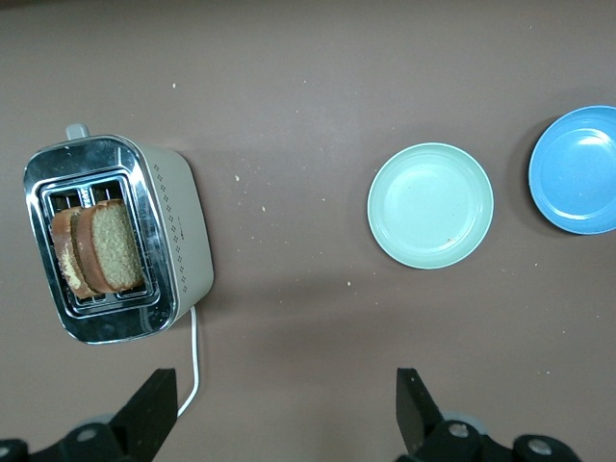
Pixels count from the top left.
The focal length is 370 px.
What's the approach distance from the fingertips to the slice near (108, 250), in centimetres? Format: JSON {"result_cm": 25.6}
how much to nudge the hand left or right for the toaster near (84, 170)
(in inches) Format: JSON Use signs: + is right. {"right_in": -10.0}
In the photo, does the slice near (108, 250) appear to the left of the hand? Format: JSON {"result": true}
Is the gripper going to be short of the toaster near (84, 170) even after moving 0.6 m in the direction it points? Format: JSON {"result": false}
